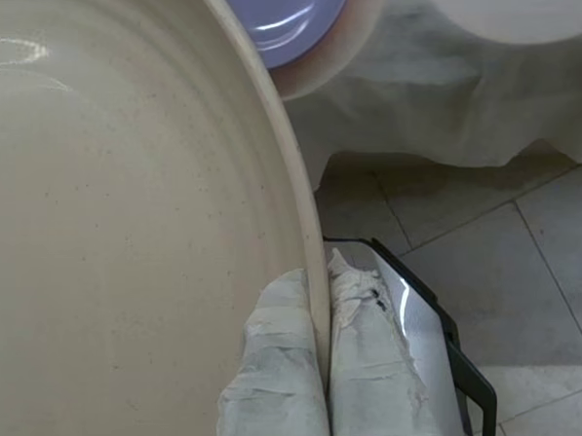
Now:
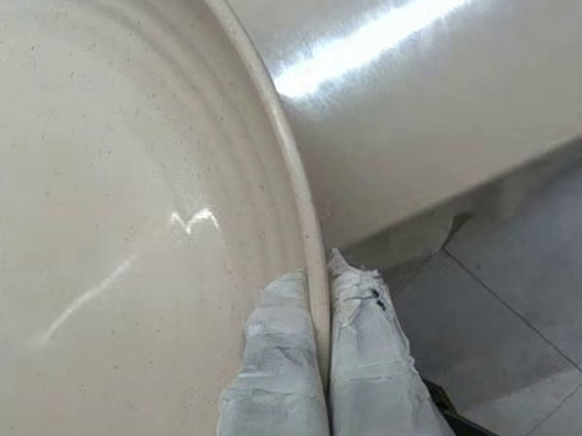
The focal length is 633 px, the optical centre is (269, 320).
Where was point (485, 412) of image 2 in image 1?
[491, 376]
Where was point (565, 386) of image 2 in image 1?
[580, 381]
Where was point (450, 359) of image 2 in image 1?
[478, 313]
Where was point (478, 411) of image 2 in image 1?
[484, 372]
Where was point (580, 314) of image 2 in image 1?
out of view
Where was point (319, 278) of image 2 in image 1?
moved
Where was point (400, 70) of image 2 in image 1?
out of view
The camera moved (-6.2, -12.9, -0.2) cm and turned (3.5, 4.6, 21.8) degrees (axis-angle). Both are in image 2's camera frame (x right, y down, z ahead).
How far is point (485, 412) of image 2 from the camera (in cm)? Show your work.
Match in image 1: (491, 376)
Lens distortion: small
Without the rotation = (491, 376) rotated by (-3.5, -4.6, -21.8) degrees = (449, 337)
Disparity in y = 337 - 412 = -75 px
Pixels from centre = 337 - 320 = 17 px
Depth = (focal length * move down - pixels from centre * move ahead) / disparity = (633 * (-12.9) - 17 * (-0.2)) / (-75) = (-8165.7 - (-3.4)) / (-75) = -8162.3 / (-75) = 108.8 cm
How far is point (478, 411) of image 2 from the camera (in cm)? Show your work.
Match in image 1: (484, 372)
Lens distortion: small
Without the rotation = (484, 372) rotated by (-3.5, -4.6, -21.8) degrees = (441, 336)
Disparity in y = 336 - 411 = -75 px
Pixels from centre = 336 - 320 = 16 px
Depth = (focal length * move down - pixels from centre * move ahead) / disparity = (633 * (-12.9) - 16 * (-0.2)) / (-75) = (-8165.7 - (-3.2)) / (-75) = -8162.5 / (-75) = 108.8 cm
